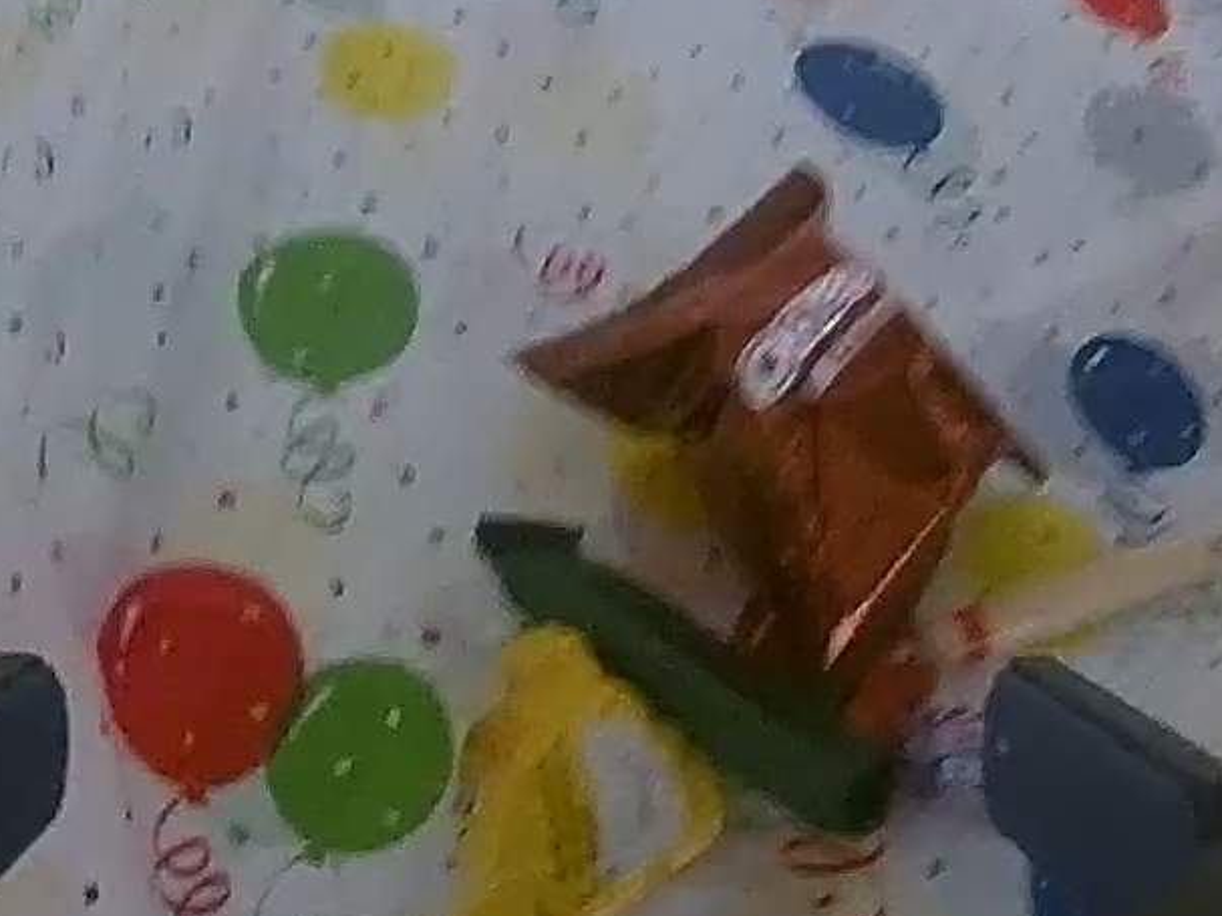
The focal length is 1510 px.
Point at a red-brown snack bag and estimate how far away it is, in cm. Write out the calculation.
Pixel: (840, 443)
Edge pixels: (674, 276), (924, 589)
Apparent size = √((924 − 674)² + (589 − 276)²) = 401 px
True size ≈ 7.9 cm
Distance from the camera = focal length × true size ÷ apparent size = 1510 × 7.9 ÷ 401 = 29.7 cm
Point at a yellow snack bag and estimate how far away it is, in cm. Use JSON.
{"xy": [592, 798], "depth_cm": 22.8}
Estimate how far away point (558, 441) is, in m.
0.322
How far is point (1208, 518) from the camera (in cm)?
32.3
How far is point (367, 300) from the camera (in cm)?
34.6
